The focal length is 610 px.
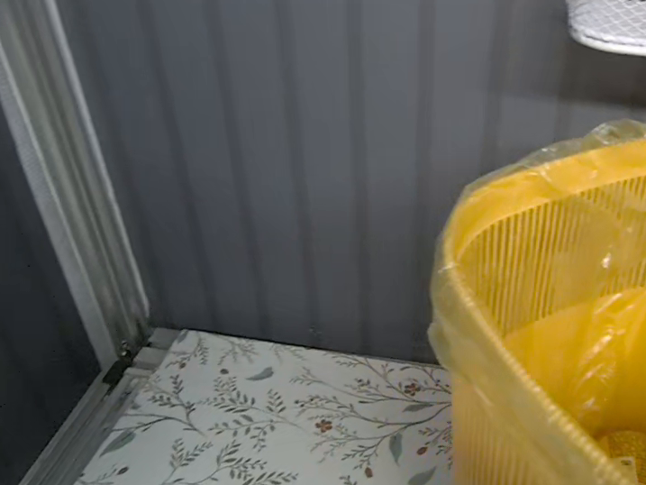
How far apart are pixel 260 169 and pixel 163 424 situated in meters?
0.237

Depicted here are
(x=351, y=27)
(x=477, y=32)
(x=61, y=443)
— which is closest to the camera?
(x=477, y=32)

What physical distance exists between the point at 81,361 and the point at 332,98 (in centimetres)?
38.2

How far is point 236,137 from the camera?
574 mm

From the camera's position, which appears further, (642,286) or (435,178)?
(435,178)

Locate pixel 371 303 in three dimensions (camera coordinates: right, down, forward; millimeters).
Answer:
(55, 60, 630)

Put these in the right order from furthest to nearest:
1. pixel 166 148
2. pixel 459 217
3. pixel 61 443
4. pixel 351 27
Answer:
pixel 61 443
pixel 166 148
pixel 351 27
pixel 459 217

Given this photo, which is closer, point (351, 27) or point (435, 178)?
point (351, 27)

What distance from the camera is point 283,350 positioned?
0.658 meters

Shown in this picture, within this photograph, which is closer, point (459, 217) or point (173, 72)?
point (459, 217)

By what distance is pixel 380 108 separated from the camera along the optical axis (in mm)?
515

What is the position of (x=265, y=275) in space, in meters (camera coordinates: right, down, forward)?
(-0.052, 0.033, 0.652)

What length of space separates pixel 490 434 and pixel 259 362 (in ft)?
1.372

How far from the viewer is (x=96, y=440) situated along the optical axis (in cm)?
60.6

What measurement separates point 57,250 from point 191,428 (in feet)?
0.676

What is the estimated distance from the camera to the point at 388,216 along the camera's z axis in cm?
56.8

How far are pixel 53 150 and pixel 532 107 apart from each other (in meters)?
0.420

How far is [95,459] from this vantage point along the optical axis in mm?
572

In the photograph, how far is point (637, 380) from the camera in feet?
1.357

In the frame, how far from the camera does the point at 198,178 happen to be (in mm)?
611

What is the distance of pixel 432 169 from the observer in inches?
20.80

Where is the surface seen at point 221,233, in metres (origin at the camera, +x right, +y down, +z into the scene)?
(-0.093, -0.006, 0.640)

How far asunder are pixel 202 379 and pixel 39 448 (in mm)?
162
